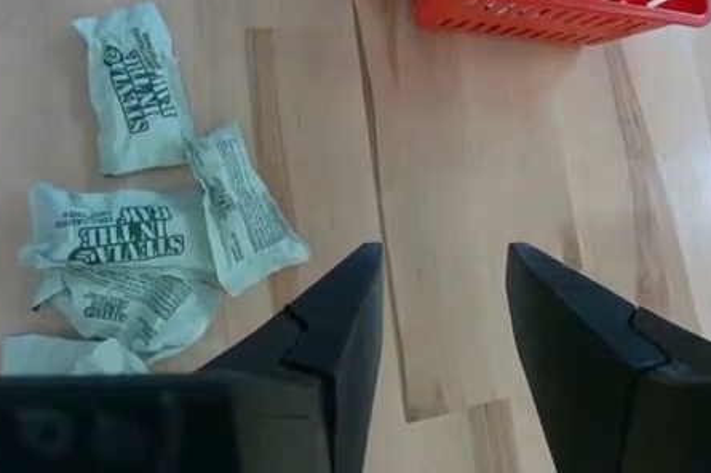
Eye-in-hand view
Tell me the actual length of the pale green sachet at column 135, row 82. roughly 5.7 centimetres
